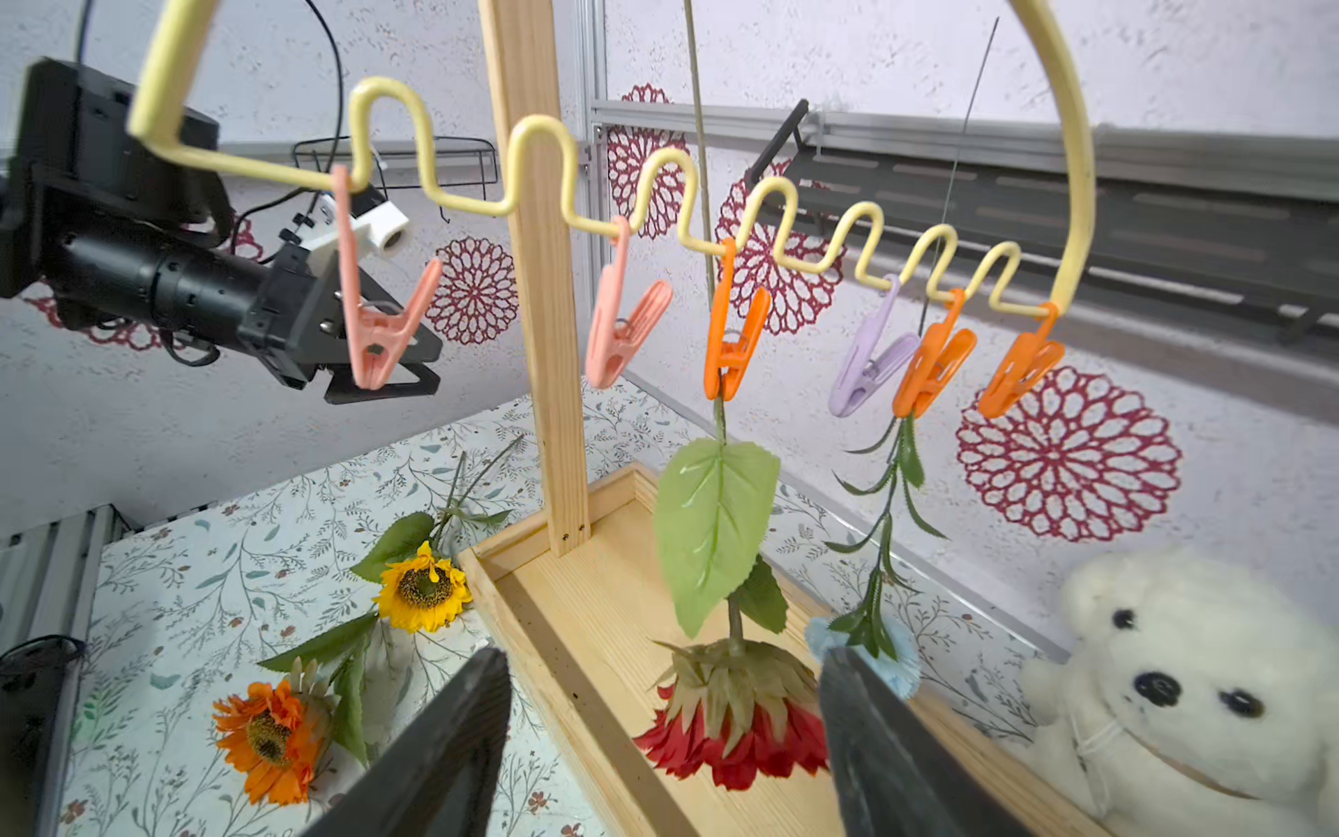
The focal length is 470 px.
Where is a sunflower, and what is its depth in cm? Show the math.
Position in the image: (425, 594)
Endpoints: (391, 565), (451, 621)
Apparent size = √((451 - 391)² + (621 - 565)²) = 82 px
True size ≈ 8.0 cm
Depth = focal length · true size / apparent size = 470 · 8.0 / 82 = 45.9 cm
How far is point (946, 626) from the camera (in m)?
0.495
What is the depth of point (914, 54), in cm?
44.0
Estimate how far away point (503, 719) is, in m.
0.094
